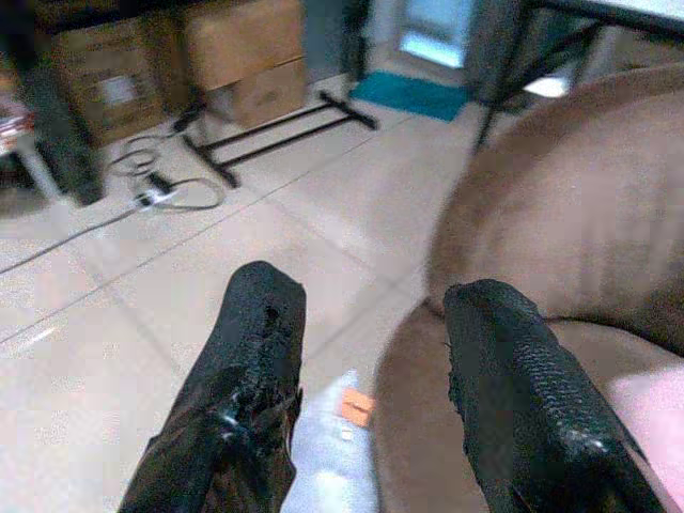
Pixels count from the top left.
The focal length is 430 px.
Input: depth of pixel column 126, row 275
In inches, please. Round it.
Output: approx. 46 in
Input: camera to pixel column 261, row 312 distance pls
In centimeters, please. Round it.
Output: approx. 8 cm
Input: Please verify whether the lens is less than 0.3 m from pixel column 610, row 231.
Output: no
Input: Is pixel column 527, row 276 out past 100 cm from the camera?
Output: no
